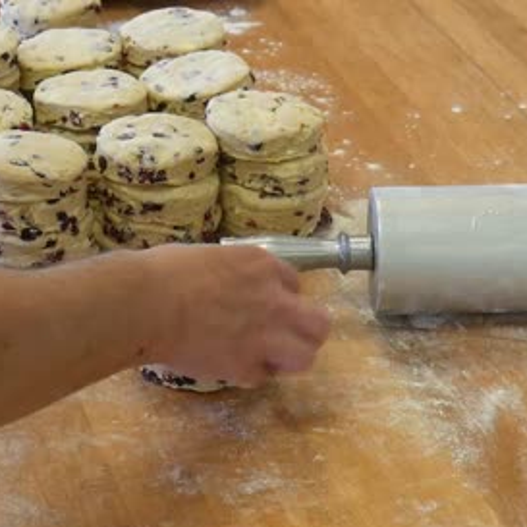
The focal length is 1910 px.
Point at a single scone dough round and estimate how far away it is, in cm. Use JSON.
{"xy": [265, 126], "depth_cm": 123.7}
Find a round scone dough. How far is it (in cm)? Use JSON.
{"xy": [22, 166], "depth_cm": 119.4}
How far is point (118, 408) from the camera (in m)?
1.182
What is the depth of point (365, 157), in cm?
140.1
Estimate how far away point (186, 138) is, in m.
1.226
